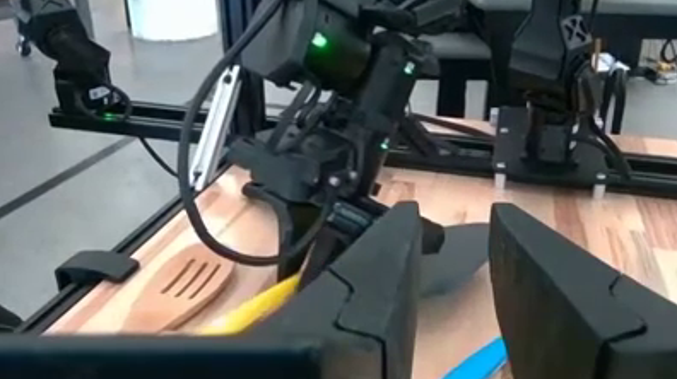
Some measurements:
Prompt: How far is the blue spoon located at <469, 374> from the end of the gripper fingers, in millimeters? Just the number.
Response: 272

Prompt: what's the forward distance to the wooden spoon located at <188, 282> from the fingertips along the approach axis
In millimeters, please. Just the number.
Response: 272

Prompt: What planar move lines the claw up with the wooden spoon located at <188, 282>, no forward motion, in millimeters?
Response: 181 left; 211 down

